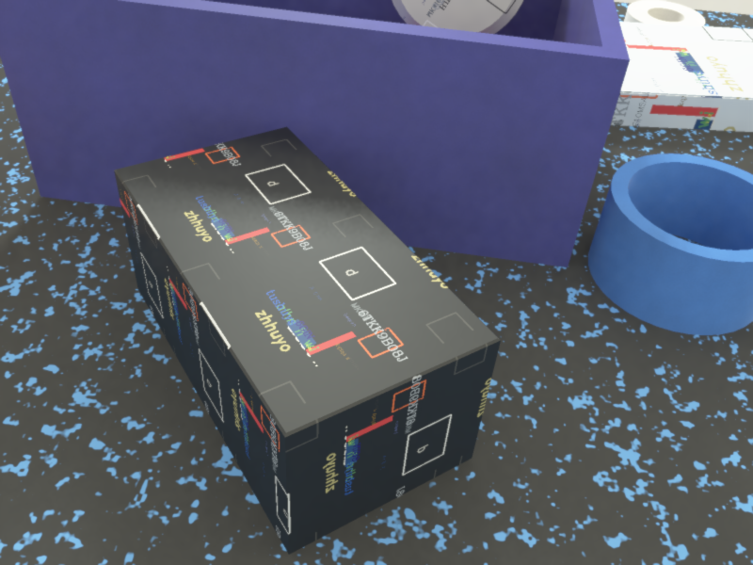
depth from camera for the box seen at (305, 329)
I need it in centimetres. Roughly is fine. 26cm
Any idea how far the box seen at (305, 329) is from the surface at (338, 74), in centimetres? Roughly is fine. 15cm
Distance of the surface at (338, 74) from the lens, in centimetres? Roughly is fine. 35cm
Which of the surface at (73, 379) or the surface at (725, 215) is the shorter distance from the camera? the surface at (73, 379)
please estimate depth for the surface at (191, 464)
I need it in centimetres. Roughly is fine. 30cm
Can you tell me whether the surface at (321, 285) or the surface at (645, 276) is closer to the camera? the surface at (321, 285)
